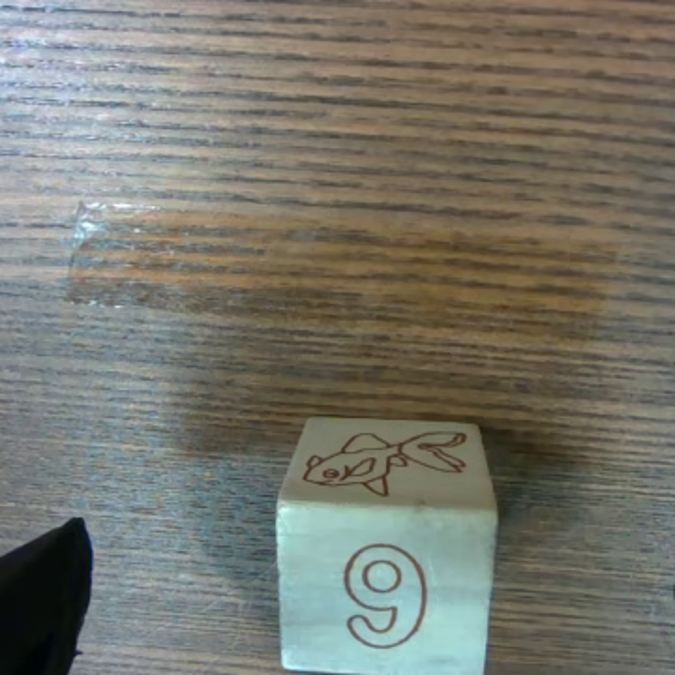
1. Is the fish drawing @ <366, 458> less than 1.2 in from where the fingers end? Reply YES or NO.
YES
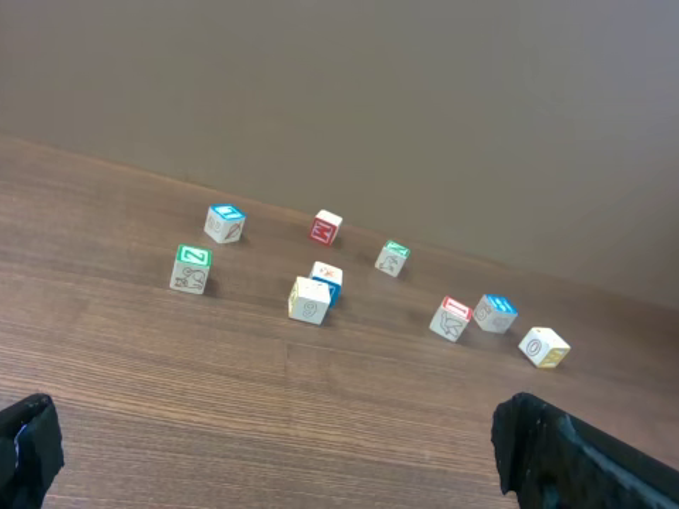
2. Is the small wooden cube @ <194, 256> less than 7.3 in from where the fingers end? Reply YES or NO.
NO
